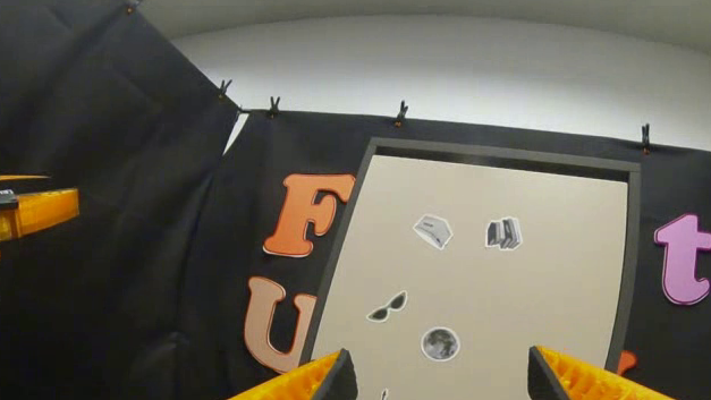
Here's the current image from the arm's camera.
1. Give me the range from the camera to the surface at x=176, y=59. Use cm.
121.2 cm
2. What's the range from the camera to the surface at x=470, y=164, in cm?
51.7 cm
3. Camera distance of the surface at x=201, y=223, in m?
1.277 m
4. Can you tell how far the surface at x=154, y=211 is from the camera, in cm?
109.2 cm
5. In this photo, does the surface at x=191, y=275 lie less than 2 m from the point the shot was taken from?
Yes
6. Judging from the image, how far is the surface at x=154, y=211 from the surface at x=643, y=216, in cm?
152.5 cm
